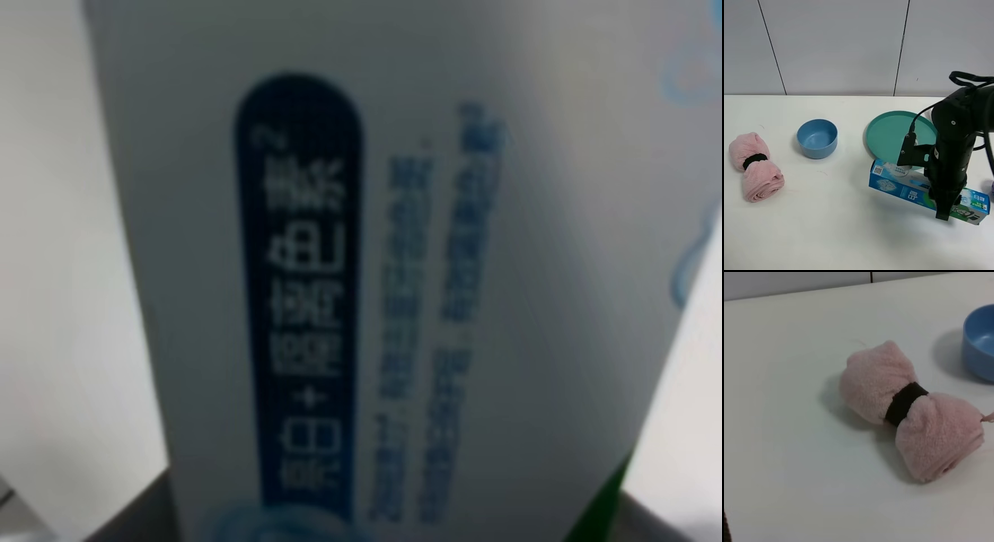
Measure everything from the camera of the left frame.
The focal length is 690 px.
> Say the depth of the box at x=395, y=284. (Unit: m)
Around 0.075 metres.
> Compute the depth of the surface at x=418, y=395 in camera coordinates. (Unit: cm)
8.3 centimetres.
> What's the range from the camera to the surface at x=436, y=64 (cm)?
About 6.4 centimetres from the camera.
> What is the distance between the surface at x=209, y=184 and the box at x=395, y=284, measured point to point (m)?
About 0.022 metres, straight-line.
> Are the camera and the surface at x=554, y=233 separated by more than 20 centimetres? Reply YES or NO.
NO
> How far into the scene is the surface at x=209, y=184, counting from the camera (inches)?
2.7 inches or so.
